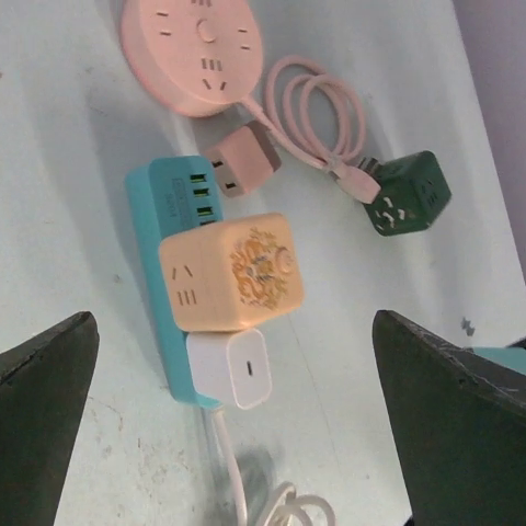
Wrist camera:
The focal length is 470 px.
**If y counts upward from the bottom of the image, does max(y of the beige cube adapter at (233,284), y of the teal plastic power strip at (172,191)) equal the y of the beige cube adapter at (233,284)?**
No

**If a cover slid in from the right edge of the image, would the beige cube adapter at (233,284) be hidden before or after the dark green adapter at (414,196)?**
After

**Sorting objects by depth in ascending order, with depth measured from the camera, which comes first, the beige cube adapter at (233,284) or the dark green adapter at (414,196)?**
The beige cube adapter

**Viewed upside down, would the teal plastic power strip look higher in the photo than the beige cube adapter at (233,284)?**
No

**Which would be the incorrect pick if the instruction was 'take the one on the right in this view', the dark green adapter at (414,196) or the teal plastic power strip?**
The teal plastic power strip

**Answer false or true: in the wrist camera view, the gripper is to the right of the teal plastic power strip.**
True

